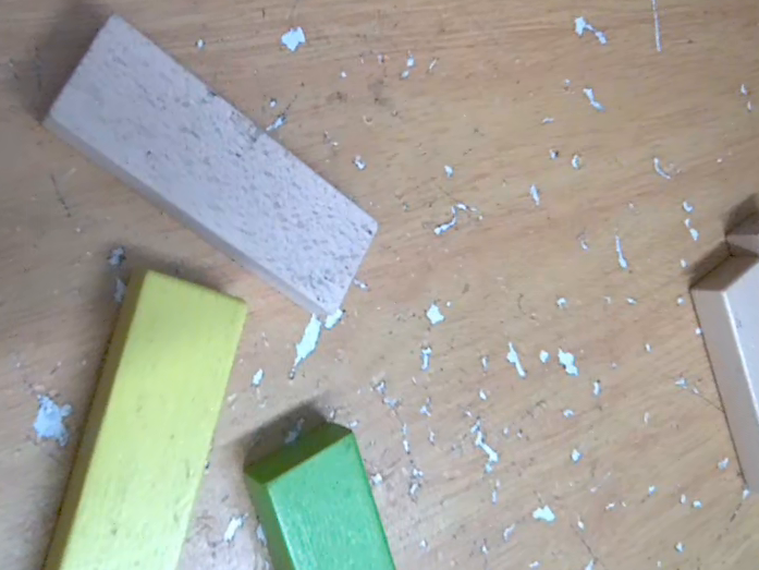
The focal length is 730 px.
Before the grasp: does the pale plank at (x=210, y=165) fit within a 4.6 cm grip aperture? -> yes
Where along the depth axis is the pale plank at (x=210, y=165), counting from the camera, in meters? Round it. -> around 0.19 m
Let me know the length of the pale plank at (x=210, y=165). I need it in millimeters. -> around 90 mm
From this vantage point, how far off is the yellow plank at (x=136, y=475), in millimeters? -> around 176 mm
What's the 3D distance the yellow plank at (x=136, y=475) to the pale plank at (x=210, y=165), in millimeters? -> around 74 mm
